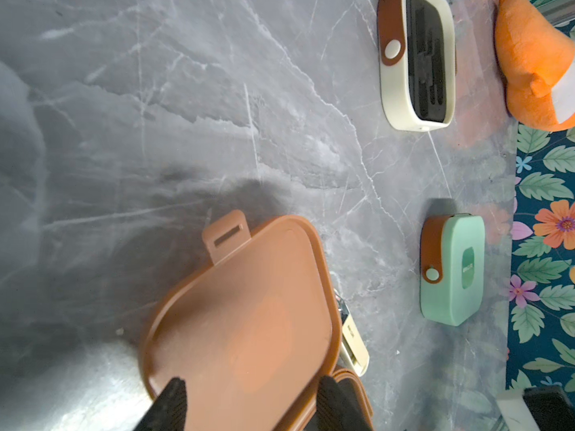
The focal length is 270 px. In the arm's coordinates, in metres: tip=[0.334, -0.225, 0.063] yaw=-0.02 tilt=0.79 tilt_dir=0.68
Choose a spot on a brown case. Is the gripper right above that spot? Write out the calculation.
Brown case: at (247, 328)
Going straight down, the gripper lands at: (213, 359)
Offset right in the image: about 0.018 m
Offset up in the image: about 0.010 m
Image right, in the arm's axes = (cos(yaw), sin(yaw)) = (cos(-0.02), sin(-0.02)) = (1.000, -0.020)
Image up, in the arm's axes = (-sin(yaw), cos(yaw)) = (0.020, 1.000)
Move = offset right * image right + offset up * image up = 0.018 * (1.000, -0.020) + 0.010 * (0.020, 1.000) = (0.018, 0.010) m
Target = tip + move = (0.334, -0.225) + (0.018, 0.010) = (0.352, -0.215) m
Distance to move = sqrt(0.018^2 + 0.010^2) = 0.021 m
Lined up (within 0.02 m)? 0.021 >= 0.02, so no
